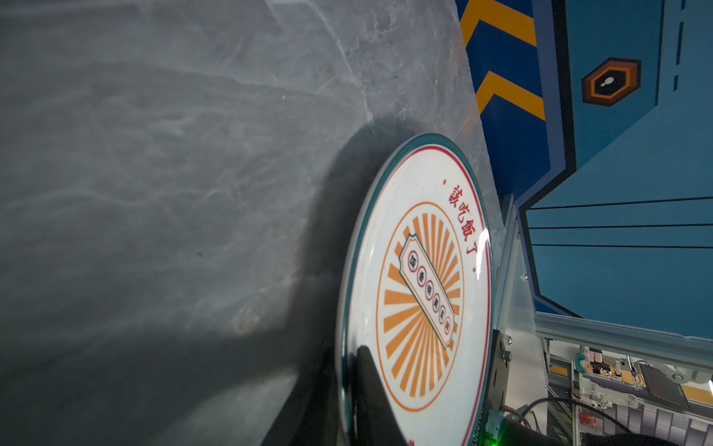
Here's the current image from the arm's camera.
Work out how far the spot at <376, 331> is from the camera's viewpoint. (in centimetres) No need to be exact. Answer in a sentence.
=> I'd estimate 11 centimetres.
What depth does the camera see the spot at <495, 413> at in centimetres? No need to be exact. Tell me briefly.
=> 23 centimetres or so.
Let me know the depth of the spot at <471, 383>. (in centimetres) No need to be exact. Answer in a sentence.
=> I'd say 19 centimetres.
For my depth test, please say which of the spot at <269, 118> and the spot at <365, 267> is the farther object. Answer in a sentence.
=> The farther one is the spot at <365, 267>.
Work out how far the spot at <580, 275> is from the camera's viewpoint. (in centimetres) No need to be exact. Tell me briefly.
=> Looks like 42 centimetres.
Please compute the straight-line distance between the spot at <365, 267> and the spot at <376, 331>. (in centimetres) No need to be exact. Answer in a sentence.
=> That's roughly 3 centimetres.
